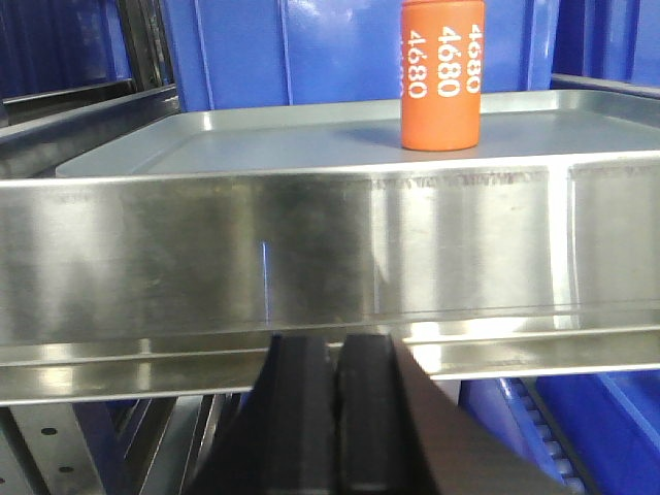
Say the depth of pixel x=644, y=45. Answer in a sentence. Pixel x=644, y=45 is at a depth of 21 inches.
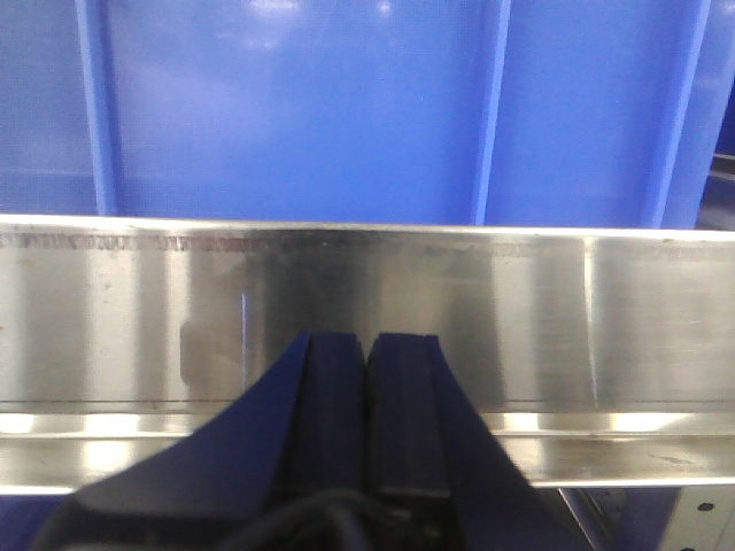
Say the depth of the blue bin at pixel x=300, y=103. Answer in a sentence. The blue bin at pixel x=300, y=103 is at a depth of 8 inches.
